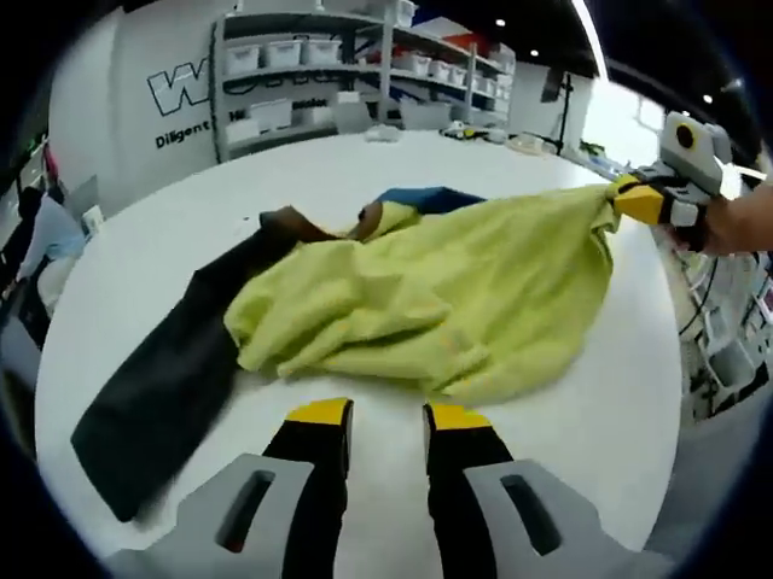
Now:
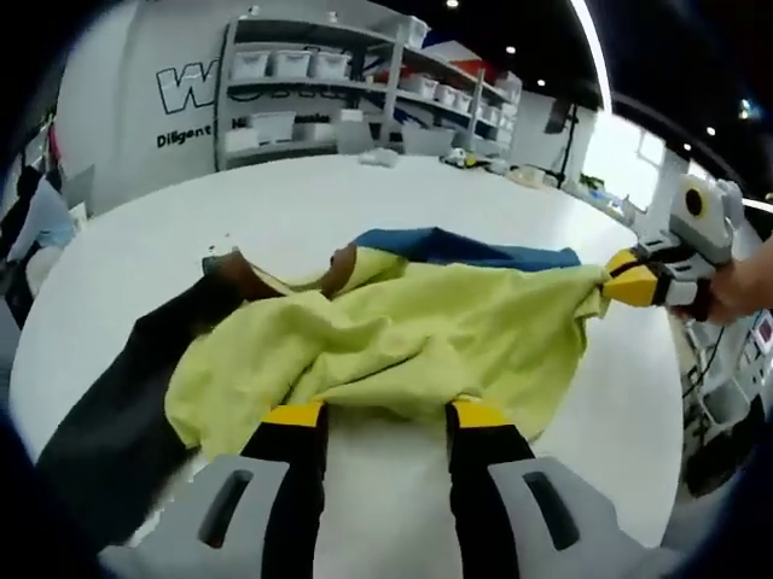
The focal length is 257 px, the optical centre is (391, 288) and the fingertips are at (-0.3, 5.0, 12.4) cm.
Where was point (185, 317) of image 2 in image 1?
[242, 263]
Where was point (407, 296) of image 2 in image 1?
[429, 237]
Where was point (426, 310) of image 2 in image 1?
[447, 249]
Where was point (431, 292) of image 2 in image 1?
[451, 231]
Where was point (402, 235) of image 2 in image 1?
[416, 193]
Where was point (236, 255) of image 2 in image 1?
[288, 208]
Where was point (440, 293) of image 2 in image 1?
[459, 232]
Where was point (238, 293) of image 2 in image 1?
[290, 241]
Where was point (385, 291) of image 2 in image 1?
[407, 236]
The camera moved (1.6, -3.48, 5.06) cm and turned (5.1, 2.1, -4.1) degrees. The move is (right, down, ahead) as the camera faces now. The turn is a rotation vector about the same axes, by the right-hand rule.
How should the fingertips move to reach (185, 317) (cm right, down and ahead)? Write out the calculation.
In image 1: (242, 263)
Lens distortion: too large to triangulate
Depth: about 13.5 cm
Right of the camera: about -14.4 cm
Down from the camera: about 2.1 cm
From the fingertips = (right, down, depth) - fingertips = (-14.4, 2.1, 13.5) - (-0.3, 5.0, 12.4) = (-14.1, -2.9, 1.1) cm
Between the fingers? no
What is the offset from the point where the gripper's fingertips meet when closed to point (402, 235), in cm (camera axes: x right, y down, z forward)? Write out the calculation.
In image 1: (416, 193)
Lens distortion: too large to triangulate
Depth: about 26.1 cm
Right of the camera = (x - centre x) * depth / focal length = (402 - 391) * 26.1 / 257 = 1.1 cm
Down from the camera = (y - centre y) * depth / focal length = (235 - 288) * 26.1 / 257 = -5.4 cm
From the fingertips = (right, down, depth) - fingertips = (1.1, -5.4, 26.1) - (-0.3, 5.0, 12.4) = (1.4, -10.4, 13.7) cm
Between the fingers? no
